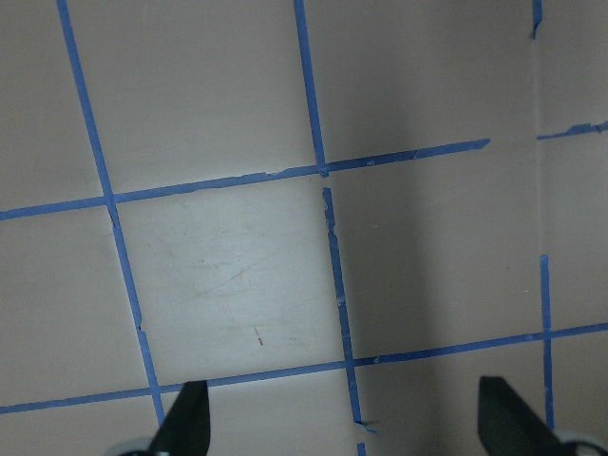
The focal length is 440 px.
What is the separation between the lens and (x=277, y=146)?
1.584 feet

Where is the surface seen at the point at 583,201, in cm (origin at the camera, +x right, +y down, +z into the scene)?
(31.4, -2.9, 49.9)

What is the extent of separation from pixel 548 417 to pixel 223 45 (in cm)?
59.4

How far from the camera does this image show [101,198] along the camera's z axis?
493 millimetres

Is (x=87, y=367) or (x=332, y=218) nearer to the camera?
(x=332, y=218)

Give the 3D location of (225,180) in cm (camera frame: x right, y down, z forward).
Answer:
(-9.2, -5.3, 49.0)

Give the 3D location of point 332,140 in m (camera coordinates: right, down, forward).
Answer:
(0.026, -0.096, 0.482)

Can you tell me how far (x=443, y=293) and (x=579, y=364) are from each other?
20.1 centimetres

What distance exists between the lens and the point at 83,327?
525 mm

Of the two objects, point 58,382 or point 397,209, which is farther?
point 58,382

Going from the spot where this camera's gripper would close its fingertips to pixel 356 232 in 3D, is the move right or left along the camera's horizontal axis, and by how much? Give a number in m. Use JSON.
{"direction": "right", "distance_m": 0.044}

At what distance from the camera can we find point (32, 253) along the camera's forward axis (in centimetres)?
50.5

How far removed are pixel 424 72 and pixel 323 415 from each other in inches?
16.69

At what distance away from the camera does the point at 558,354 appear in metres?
0.540

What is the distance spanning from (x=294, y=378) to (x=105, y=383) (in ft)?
0.761

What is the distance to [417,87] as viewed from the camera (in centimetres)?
47.1

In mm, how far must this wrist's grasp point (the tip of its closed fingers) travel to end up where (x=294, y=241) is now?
349

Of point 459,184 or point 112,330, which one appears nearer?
point 459,184

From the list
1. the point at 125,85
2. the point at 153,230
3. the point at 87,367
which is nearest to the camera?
the point at 125,85

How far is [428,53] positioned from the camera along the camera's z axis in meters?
0.464

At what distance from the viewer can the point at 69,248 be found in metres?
0.504

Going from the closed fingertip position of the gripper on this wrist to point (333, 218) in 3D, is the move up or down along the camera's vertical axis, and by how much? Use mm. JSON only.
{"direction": "up", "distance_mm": 68}

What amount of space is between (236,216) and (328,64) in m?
0.193

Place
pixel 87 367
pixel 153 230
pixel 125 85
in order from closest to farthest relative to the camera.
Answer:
pixel 125 85
pixel 153 230
pixel 87 367

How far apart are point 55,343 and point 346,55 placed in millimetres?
476

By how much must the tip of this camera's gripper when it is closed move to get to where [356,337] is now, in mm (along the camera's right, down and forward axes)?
(47, 75, 371)

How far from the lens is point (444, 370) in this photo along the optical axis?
542mm
